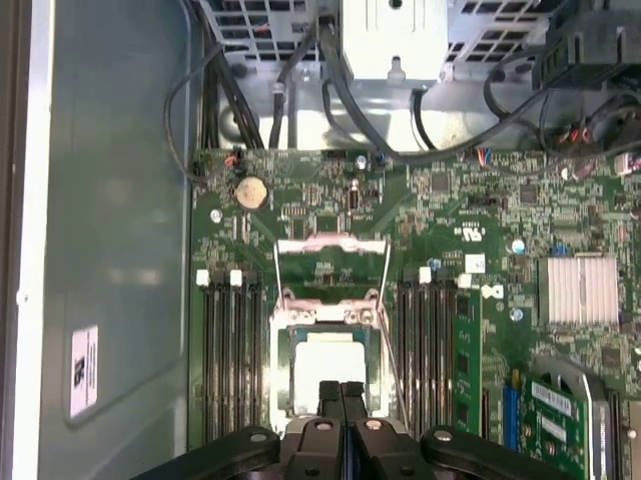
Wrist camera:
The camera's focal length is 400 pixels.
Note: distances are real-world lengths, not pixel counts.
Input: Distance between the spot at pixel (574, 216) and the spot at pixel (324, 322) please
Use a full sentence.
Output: A straight line from the spot at pixel (574, 216) to the spot at pixel (324, 322) would be 17.8 cm long.
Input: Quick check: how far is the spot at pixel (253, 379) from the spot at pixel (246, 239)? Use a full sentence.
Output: Measured point to point, the spot at pixel (253, 379) and the spot at pixel (246, 239) are 9.0 cm apart.
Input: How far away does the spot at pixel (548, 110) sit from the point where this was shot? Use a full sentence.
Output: The spot at pixel (548, 110) is at a depth of 27.1 cm.
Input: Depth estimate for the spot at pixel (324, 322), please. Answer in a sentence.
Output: The camera's distance to the spot at pixel (324, 322) comes out to 25.2 cm.
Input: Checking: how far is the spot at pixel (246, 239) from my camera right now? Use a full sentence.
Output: The range from the camera to the spot at pixel (246, 239) is 25.9 cm.
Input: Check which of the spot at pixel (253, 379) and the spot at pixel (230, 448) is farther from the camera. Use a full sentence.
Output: Out of the spot at pixel (253, 379) and the spot at pixel (230, 448), the one further from the camera is the spot at pixel (253, 379).
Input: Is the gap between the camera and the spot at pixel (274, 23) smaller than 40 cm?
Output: yes
